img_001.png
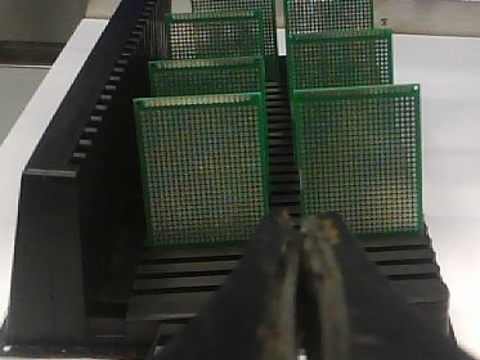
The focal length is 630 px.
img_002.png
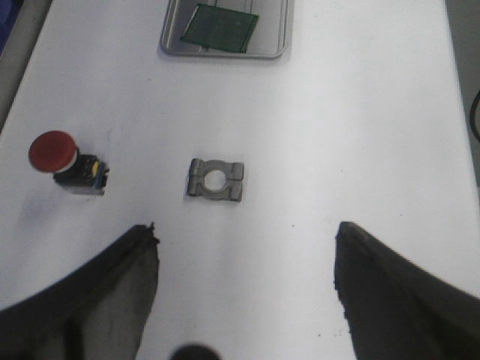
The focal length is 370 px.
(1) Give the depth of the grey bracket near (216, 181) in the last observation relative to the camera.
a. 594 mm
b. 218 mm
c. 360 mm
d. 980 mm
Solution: c
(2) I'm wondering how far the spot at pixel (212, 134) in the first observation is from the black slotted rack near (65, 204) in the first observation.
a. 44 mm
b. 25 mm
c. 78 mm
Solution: c
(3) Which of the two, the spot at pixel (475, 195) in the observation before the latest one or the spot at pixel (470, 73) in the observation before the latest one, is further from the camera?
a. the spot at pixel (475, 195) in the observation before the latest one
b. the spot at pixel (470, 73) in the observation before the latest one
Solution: b
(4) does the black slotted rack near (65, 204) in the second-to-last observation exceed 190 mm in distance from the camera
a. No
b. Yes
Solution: b
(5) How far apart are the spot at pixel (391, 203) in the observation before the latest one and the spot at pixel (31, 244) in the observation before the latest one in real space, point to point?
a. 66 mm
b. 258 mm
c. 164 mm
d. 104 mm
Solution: c
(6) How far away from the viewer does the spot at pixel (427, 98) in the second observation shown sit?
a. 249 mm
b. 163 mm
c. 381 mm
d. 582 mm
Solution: c
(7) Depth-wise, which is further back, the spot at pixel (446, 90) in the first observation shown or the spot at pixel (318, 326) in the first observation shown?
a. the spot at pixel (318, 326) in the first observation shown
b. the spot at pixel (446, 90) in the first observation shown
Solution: b
